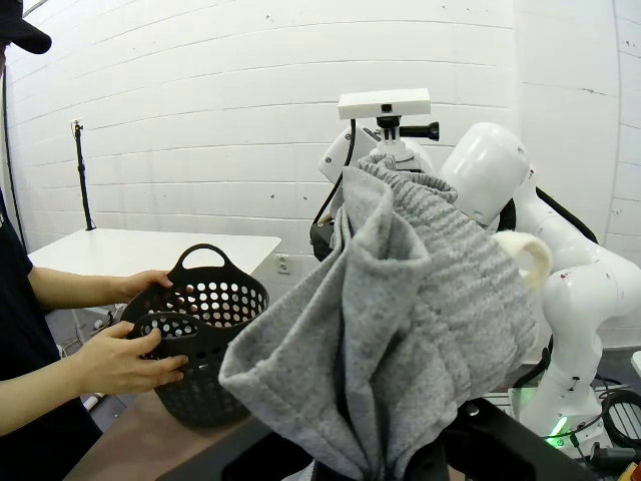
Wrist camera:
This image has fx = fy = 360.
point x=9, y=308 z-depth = 14.9 in.
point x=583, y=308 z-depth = 19.0 in.
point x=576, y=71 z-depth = 51.8 in.
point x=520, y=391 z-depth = 28.5 in.
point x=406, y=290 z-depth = 3.1 in.
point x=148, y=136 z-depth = 73.3 in.
